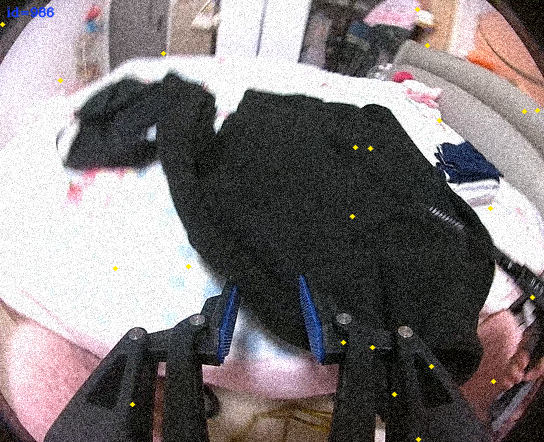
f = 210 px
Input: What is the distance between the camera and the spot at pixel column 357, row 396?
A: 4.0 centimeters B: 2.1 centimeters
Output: A: 4.0 centimeters
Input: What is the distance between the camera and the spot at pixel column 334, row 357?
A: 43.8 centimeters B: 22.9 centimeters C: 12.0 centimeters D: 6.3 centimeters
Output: D: 6.3 centimeters
